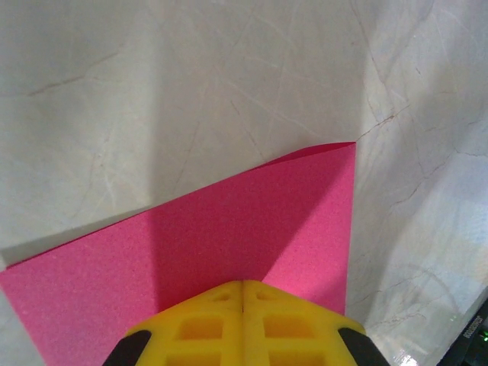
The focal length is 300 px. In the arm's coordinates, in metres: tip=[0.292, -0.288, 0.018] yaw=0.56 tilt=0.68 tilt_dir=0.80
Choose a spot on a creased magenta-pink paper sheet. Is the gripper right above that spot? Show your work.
Creased magenta-pink paper sheet: at (271, 224)
Spot straight below the gripper: (239, 294)
Error right in the image ~ 0.011 m
Error up in the image ~ 0.023 m
Image right, in the arm's axes = (cos(yaw), sin(yaw)) = (cos(0.56), sin(0.56)) = (0.847, 0.531)
Image up, in the arm's axes = (-sin(yaw), cos(yaw)) = (-0.531, 0.847)
Move = error right * image right + error up * image up = 0.011 * (0.847, 0.531) + 0.023 * (-0.531, 0.847) = (-0.003, 0.025) m
Goal = tip + move = (0.292, -0.288) + (-0.003, 0.025) = (0.289, -0.263) m
Length of the move = sqrt((-0.003)**2 + 0.025**2) = 0.025 m
Lined up (within 0.02 m)? 0.025 >= 0.02, so no
